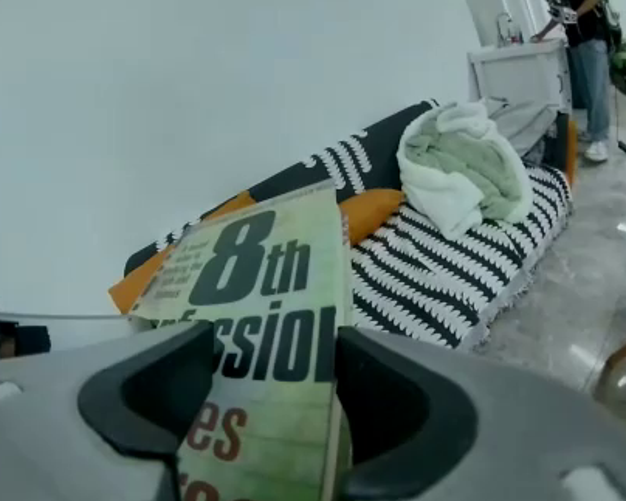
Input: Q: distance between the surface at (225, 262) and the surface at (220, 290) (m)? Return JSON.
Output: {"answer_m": 0.018}
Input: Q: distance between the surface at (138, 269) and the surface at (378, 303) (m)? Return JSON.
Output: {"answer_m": 0.655}
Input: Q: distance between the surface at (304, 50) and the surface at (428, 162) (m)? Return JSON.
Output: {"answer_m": 0.602}
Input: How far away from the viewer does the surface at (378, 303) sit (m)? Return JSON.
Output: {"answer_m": 0.554}
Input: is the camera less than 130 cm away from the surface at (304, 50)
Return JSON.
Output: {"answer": true}
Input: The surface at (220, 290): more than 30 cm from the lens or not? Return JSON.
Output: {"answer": false}
